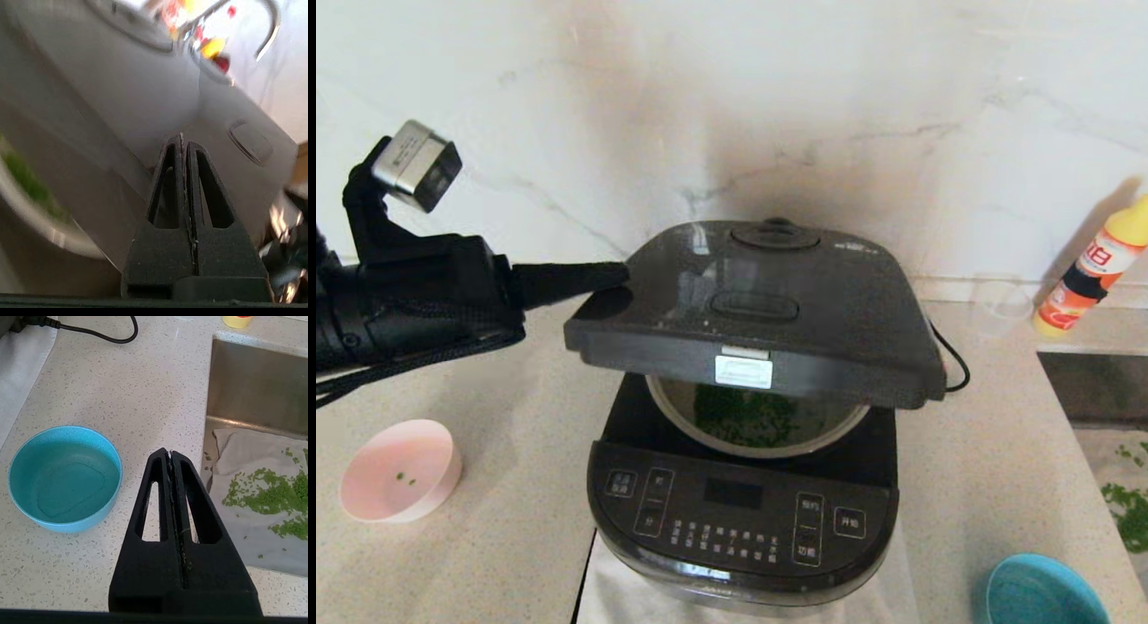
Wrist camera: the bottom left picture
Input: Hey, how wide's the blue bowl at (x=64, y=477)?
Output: About 11.1cm
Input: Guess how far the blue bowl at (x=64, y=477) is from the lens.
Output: About 31.6cm
